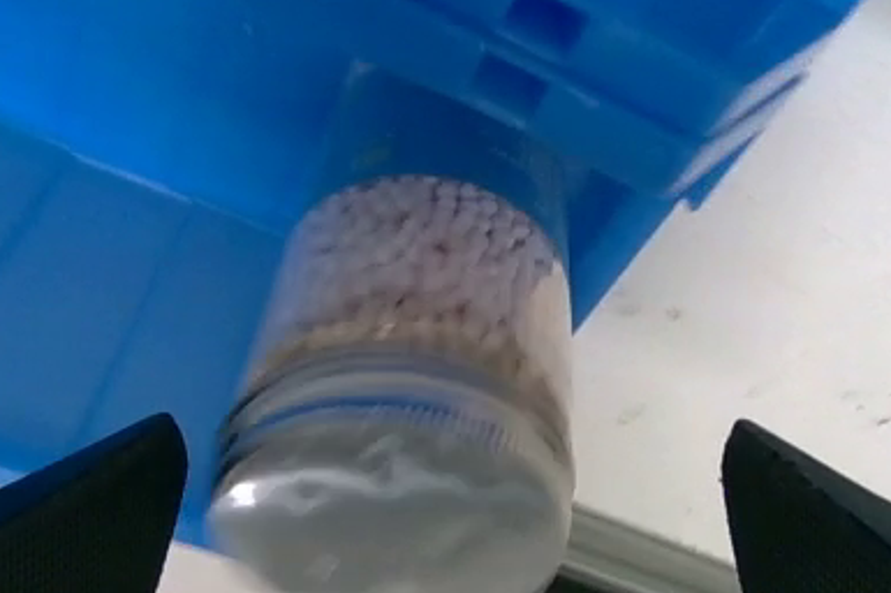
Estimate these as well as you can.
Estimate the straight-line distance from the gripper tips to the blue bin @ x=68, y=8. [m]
0.177 metres.
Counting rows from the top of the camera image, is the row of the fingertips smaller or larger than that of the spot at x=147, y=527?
Smaller.
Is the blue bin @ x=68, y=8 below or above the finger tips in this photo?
Above.
